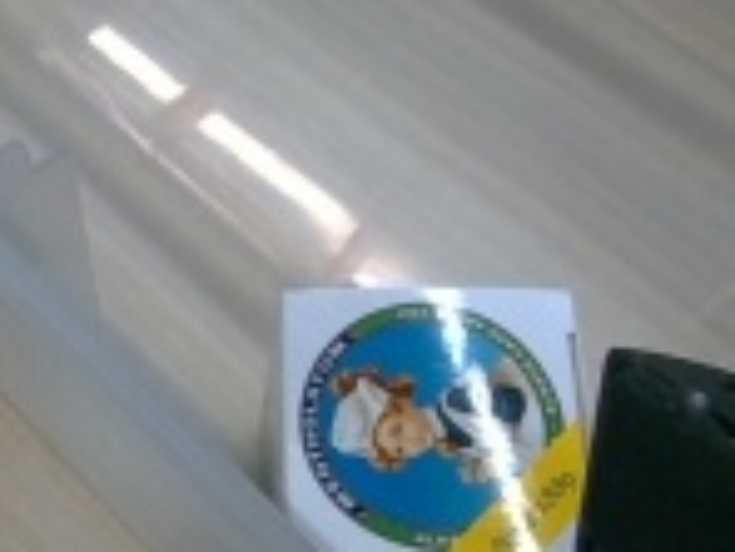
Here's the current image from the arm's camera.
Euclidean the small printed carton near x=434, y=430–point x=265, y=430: 0.042 metres
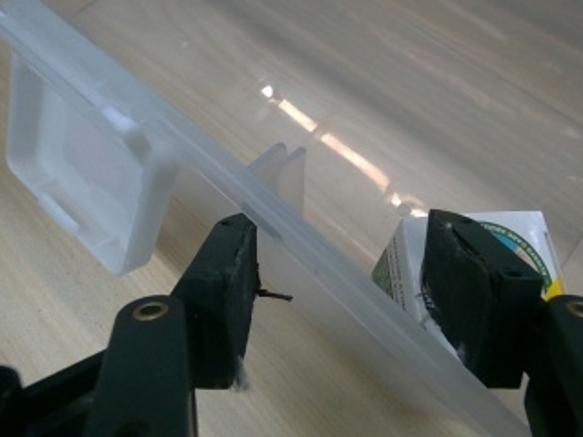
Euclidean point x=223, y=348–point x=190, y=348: 0.011 metres
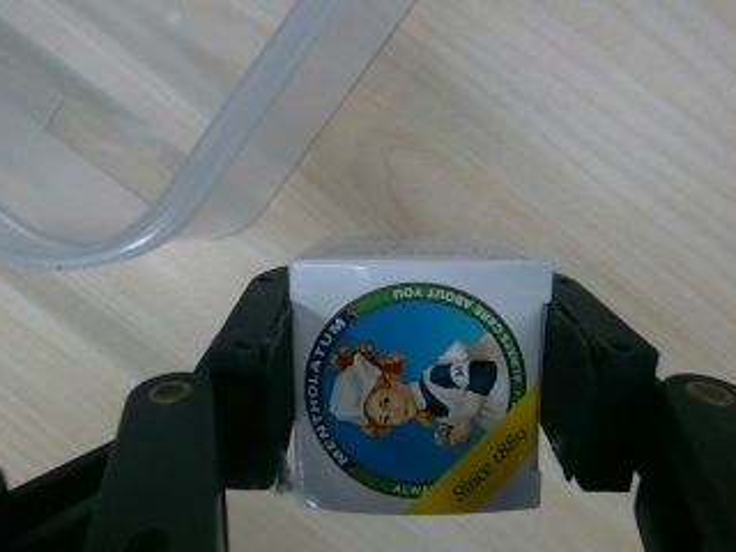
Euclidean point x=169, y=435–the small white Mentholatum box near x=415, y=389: 0.038 metres
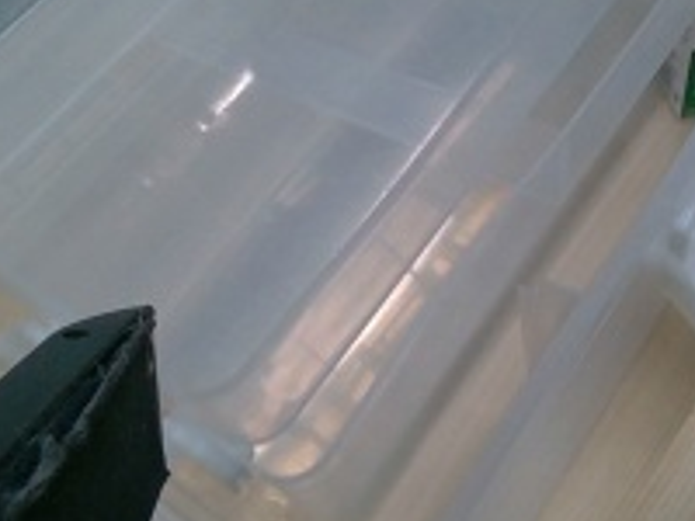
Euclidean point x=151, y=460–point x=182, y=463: 0.208 metres
